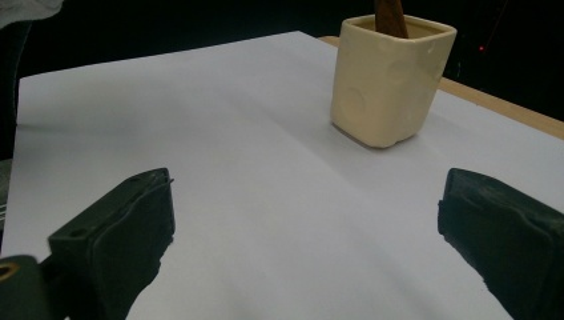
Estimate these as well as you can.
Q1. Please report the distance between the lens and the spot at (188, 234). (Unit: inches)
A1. About 8.4 in.

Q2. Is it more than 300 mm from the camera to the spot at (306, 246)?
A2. nope

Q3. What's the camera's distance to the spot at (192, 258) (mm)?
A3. The camera is 198 mm from the spot at (192, 258).

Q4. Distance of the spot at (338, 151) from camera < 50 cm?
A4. yep

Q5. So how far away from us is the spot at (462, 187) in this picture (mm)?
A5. It's roughly 80 mm from the lens.

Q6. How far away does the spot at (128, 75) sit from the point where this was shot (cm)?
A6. The camera is 43.2 cm from the spot at (128, 75).

